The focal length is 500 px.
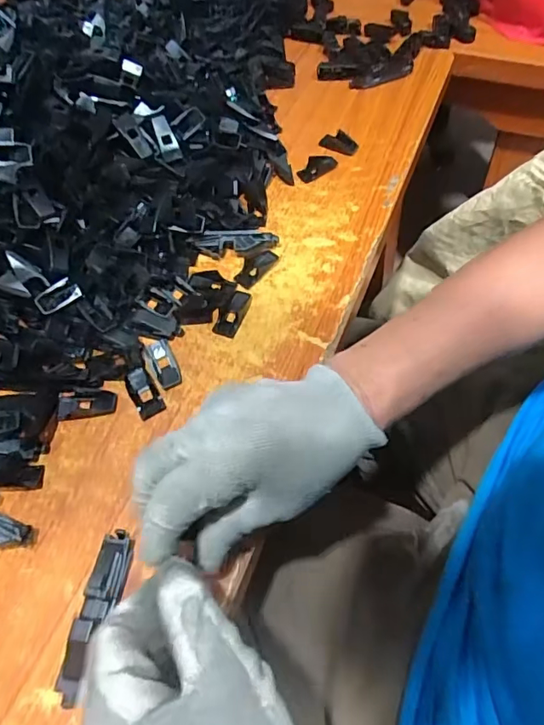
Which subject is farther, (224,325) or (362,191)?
(362,191)

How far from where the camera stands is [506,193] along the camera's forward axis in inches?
17.48

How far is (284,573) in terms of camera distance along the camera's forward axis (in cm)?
40.6

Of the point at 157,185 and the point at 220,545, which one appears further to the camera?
the point at 157,185

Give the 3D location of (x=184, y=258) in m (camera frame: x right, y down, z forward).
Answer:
(-0.073, -0.091, 0.419)

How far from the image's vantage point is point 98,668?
239 millimetres

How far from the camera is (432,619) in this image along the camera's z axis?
14.01 inches

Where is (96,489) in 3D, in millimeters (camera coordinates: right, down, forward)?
(-115, 81, 358)

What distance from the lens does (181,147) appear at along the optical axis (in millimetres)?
439

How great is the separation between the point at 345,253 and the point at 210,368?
15.4 cm

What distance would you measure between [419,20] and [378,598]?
27.01 inches

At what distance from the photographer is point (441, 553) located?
0.385m

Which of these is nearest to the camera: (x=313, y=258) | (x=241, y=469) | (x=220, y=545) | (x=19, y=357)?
(x=241, y=469)

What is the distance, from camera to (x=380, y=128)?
51.1cm

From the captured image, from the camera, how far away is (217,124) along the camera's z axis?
470mm

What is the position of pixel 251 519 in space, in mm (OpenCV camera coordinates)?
(-10, 81, 284)

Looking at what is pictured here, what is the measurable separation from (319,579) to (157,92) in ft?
1.456

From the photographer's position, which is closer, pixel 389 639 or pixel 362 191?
pixel 389 639

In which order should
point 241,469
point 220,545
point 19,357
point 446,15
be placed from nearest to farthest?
point 241,469 → point 220,545 → point 19,357 → point 446,15

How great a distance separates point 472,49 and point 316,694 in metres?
0.699

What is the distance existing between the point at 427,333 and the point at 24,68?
0.385m

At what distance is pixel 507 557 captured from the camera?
32.6 centimetres

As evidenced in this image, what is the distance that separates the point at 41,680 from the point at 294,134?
484 mm
